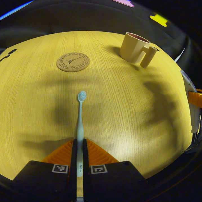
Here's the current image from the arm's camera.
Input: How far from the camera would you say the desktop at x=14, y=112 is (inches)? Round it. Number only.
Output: 5
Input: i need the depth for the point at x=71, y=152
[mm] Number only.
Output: 88
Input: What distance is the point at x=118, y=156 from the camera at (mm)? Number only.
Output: 138
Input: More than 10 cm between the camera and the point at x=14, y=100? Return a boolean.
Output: true
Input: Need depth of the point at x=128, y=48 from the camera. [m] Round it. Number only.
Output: 0.21
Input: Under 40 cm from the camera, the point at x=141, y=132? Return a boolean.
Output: true
